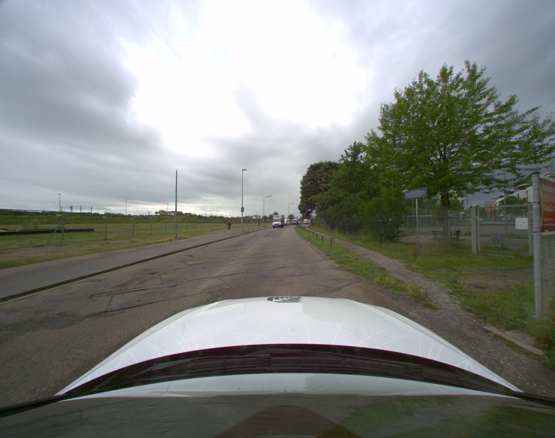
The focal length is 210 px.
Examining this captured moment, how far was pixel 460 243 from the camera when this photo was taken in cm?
1048

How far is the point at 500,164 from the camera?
10105 mm

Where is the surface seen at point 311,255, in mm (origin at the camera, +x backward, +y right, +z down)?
(-8850, 1302, 1582)

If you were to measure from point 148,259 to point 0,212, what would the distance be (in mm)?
7657

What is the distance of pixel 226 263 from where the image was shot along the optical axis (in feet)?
24.6

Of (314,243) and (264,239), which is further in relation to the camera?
(264,239)

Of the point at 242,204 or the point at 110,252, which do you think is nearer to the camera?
the point at 110,252

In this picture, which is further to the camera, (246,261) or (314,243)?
(314,243)

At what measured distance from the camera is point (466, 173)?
1034 centimetres

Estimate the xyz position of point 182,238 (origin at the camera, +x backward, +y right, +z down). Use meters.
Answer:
(-17.09, -8.17, 1.69)

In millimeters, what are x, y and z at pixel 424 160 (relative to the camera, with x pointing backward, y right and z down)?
(-10359, 7127, -2832)

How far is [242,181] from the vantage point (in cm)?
2889

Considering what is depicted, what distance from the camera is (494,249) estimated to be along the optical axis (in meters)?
10.1

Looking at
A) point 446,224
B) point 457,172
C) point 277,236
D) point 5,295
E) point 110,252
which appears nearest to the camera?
point 5,295

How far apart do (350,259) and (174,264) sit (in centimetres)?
643

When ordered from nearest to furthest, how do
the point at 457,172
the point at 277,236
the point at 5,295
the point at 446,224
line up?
1. the point at 5,295
2. the point at 446,224
3. the point at 457,172
4. the point at 277,236

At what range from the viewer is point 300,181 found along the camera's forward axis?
4468cm

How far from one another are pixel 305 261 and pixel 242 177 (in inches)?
914

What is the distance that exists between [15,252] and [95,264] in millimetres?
6698

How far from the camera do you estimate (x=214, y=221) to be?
47168 millimetres

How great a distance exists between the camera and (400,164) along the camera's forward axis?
12.4 meters

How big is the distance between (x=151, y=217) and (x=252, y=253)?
18.3 meters

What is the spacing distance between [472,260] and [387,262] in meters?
3.01
